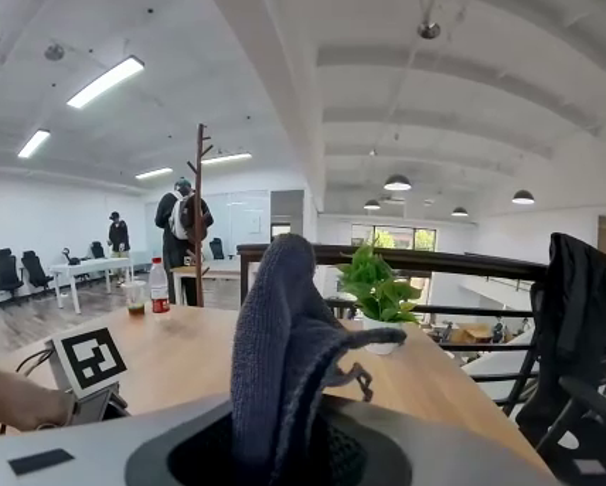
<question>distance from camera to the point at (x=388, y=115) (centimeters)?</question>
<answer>Around 383.4 centimeters.</answer>
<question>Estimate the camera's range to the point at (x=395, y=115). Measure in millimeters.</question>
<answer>Around 3821 millimeters.</answer>
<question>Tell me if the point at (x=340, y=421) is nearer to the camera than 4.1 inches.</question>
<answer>Yes.</answer>
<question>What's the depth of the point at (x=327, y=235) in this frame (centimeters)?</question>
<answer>Around 665.6 centimeters.</answer>
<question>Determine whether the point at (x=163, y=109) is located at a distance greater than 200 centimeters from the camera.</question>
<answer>Yes.</answer>
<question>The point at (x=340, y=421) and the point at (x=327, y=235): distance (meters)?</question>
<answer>Around 6.640 meters.</answer>
